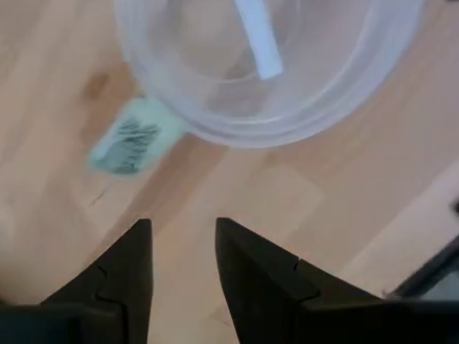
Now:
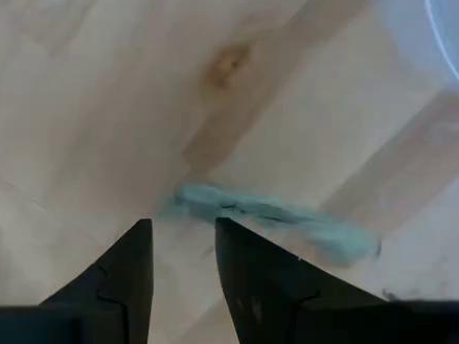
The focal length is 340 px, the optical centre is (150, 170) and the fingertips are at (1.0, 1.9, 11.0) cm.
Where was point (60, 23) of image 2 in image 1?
[1, 65]
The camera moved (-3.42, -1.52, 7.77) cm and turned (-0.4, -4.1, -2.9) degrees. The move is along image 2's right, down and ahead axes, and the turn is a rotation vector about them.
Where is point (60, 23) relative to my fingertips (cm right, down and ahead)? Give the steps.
Match in image 1: (1, 65)
Lens distortion: small
With the camera's turn undone = (1, 65) rotated by (0.4, 4.1, 2.9) degrees = (34, 59)
Shift in y = 59 - 23 = 36 px
Pixels from centre = 59 - 170 = -111 px
Depth = (focal length × move down - pixels from centre × move ahead) / shift = (340 × (-1.52) - (-111) × 7.77) / 36 = (-516.8 - (-862.47)) / 36 = 345.67 / 36 = 9.6 cm
Right of the camera = (x - centre x) × depth / focal length = (60 - 150) × 9.6 / 340 = -2.5 cm
Down from the camera = (y - centre y) × depth / focal length = (23 - 170) × 9.6 / 340 = -4.2 cm
Offset = (right, down, depth) - fingertips = (-2.5, -4.2, 9.6) - (1.0, 1.9, 11.0) = (-3.5, -6.1, -1.4) cm
If I closed now, would that point be between the fingertips? no
